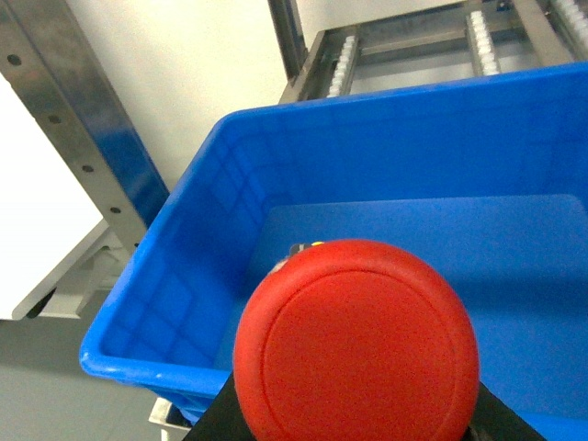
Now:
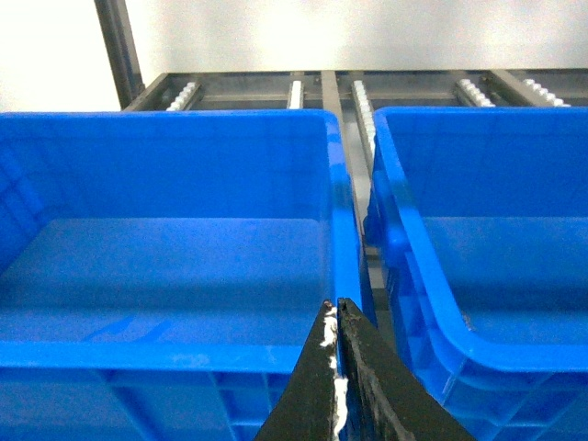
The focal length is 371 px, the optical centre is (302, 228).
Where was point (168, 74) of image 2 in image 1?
[325, 32]
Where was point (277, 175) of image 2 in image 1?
[535, 147]
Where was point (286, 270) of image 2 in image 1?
[552, 260]
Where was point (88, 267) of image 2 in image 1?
hidden
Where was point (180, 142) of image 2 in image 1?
[419, 121]
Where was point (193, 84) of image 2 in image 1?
[352, 38]
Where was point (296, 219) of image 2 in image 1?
[545, 194]
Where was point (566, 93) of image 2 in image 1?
out of view
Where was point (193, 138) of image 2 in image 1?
[436, 114]
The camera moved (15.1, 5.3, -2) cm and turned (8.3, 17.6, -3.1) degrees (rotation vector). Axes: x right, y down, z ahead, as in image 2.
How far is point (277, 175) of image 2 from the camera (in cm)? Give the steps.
Same point in image 1: (535, 147)
Lens distortion: small
With the camera's turn undone = (535, 147) rotated by (-8.3, -17.6, 3.1) degrees = (398, 217)
Shift in x = 398 - 277 = 121 px
Pixels from centre = 398 - 302 = 96 px
Depth = (focal length * move right - pixels from centre * move ahead) / shift = (371 * 15.1 - 96 * (-2)) / 121 = (5602.1 - (-192)) / 121 = 5794.1 / 121 = 47.9 cm
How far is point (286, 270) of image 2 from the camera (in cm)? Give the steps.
Same point in image 1: (552, 260)
Lens distortion: small
With the camera's turn undone = (552, 260) rotated by (-8.3, -17.6, 3.1) degrees = (412, 317)
Shift in x = 412 - 286 = 126 px
Pixels from centre = 412 - 302 = 110 px
Depth = (focal length * move right - pixels from centre * move ahead) / shift = (371 * 15.1 - 110 * (-2)) / 126 = (5602.1 - (-220)) / 126 = 5822.1 / 126 = 46.2 cm
